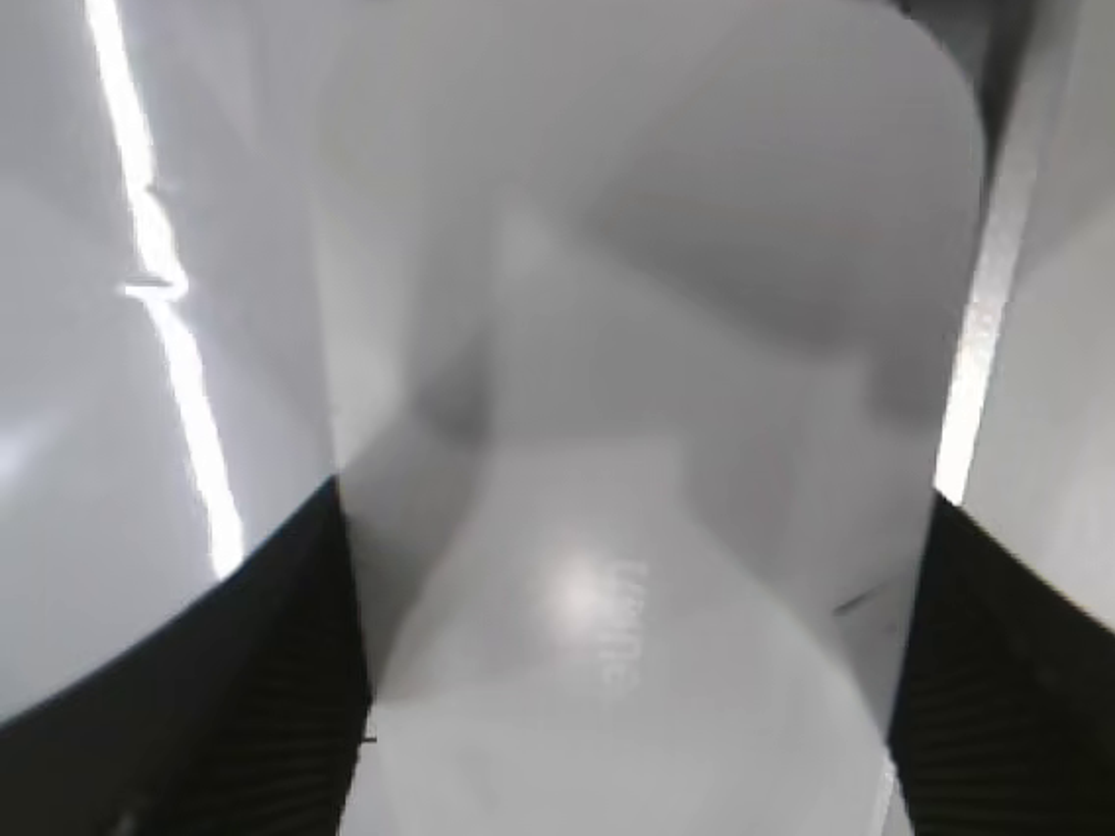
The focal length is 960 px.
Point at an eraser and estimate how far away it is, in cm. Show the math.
Position in the image: (650, 385)
Opposite edges: (336, 409), (941, 409)
Span in pixels = 941 − 336 = 605 px
Actual span ≈ 6.0 cm
Distance from the camera = focal length × actual span / span in pixels = 960 × 6.0 / 605 = 9.5 cm
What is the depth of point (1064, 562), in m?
0.149
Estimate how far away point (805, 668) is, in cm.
10.8
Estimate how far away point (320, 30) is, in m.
0.111
